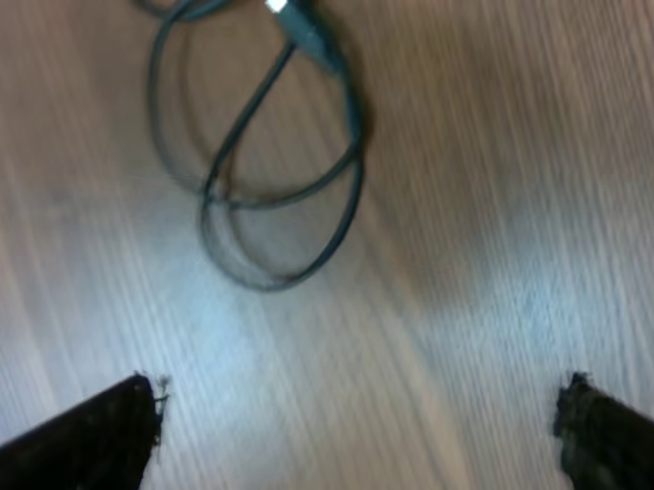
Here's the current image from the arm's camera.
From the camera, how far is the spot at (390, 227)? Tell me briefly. 0.205 metres or so.
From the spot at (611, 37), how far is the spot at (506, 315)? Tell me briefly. Estimated: 0.129 metres.
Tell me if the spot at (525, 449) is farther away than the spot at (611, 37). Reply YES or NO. YES
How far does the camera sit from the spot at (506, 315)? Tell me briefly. I'd say 0.200 metres.
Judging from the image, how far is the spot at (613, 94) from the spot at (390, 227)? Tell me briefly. That's roughly 0.113 metres.
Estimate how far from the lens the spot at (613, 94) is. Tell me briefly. Close to 0.180 metres.
